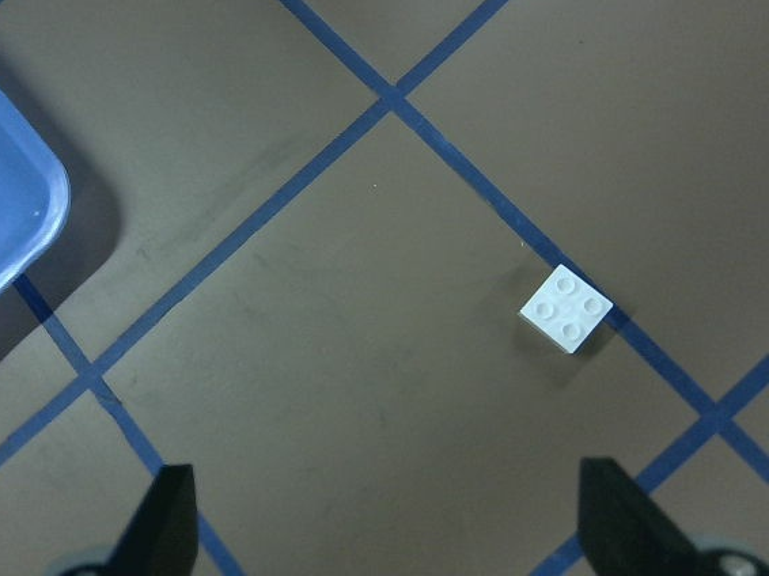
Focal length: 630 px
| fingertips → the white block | 178 millimetres. |
